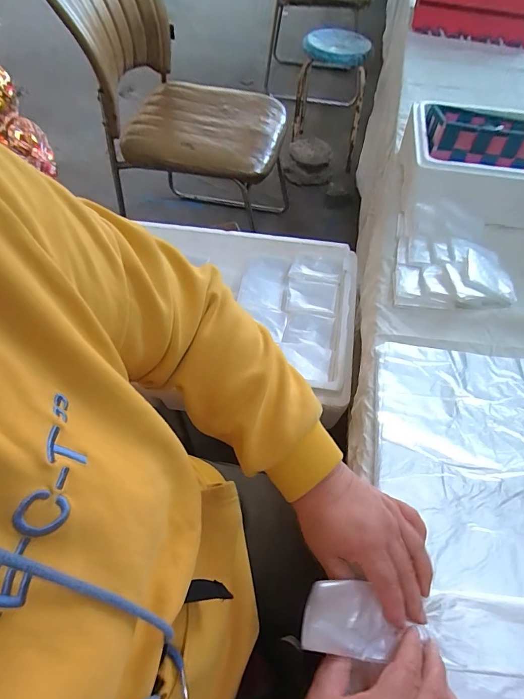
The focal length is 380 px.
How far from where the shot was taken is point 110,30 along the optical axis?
1095 millimetres

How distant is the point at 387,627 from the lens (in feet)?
1.004

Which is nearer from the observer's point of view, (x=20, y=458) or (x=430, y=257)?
(x=20, y=458)

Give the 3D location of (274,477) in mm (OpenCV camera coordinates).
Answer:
(13, 129, 356)

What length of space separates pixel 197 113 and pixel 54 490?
1293 millimetres

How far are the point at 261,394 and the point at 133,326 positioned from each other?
12.2 cm

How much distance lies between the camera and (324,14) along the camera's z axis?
1.710m

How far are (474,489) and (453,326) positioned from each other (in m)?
0.224

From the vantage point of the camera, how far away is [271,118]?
120.4 centimetres

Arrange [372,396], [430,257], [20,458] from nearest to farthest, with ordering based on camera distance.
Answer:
[20,458] → [372,396] → [430,257]

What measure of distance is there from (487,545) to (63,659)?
377mm

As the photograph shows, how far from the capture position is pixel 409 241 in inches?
23.31

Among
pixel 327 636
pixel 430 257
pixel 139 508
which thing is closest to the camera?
pixel 139 508

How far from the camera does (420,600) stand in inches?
12.28

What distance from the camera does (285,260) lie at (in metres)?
0.724

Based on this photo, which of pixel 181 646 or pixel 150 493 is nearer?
pixel 150 493

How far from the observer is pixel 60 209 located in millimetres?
236

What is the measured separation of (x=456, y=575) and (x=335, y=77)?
85.56 inches

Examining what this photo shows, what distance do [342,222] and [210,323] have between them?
4.166 ft

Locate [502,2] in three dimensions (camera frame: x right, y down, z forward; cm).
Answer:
(55.6, -78.2, 95.2)

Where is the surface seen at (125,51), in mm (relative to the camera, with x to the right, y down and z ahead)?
(-361, -782, 1140)

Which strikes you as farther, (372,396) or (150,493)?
(372,396)

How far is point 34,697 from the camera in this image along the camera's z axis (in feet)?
0.515
